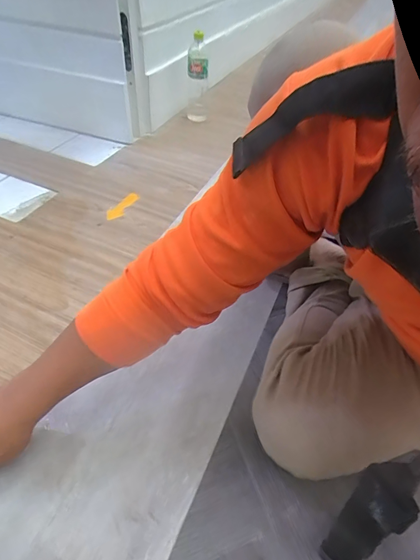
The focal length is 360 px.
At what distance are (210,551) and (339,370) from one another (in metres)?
0.27

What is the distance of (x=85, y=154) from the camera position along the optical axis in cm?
118.4

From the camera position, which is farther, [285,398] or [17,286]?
[17,286]

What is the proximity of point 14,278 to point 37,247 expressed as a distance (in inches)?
3.78

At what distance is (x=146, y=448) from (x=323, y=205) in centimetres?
42.6

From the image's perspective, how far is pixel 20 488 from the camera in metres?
0.47

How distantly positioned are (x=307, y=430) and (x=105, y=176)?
83.5 cm

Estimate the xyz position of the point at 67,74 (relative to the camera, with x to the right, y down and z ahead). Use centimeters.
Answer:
(-40.8, -58.8, 101.8)

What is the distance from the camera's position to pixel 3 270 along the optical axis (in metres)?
0.72

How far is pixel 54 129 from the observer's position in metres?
1.10

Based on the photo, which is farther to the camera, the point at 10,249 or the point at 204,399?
the point at 10,249

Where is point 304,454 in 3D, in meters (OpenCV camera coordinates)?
(0.111, 0.204, 0.416)

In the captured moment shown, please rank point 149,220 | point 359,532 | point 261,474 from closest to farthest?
point 359,532 < point 261,474 < point 149,220

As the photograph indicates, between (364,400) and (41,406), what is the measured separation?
37.5 centimetres

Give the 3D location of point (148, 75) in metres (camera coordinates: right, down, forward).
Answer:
(-0.184, -0.611, 1.064)

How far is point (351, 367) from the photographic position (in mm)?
437

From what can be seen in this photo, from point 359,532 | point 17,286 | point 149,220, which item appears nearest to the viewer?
point 359,532

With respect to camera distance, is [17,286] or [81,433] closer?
[81,433]

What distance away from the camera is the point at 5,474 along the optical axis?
476mm

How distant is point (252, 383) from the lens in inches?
23.18

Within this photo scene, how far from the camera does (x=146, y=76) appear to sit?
1.06 meters

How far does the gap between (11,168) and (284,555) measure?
3.432 ft

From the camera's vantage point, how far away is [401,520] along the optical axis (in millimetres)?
278
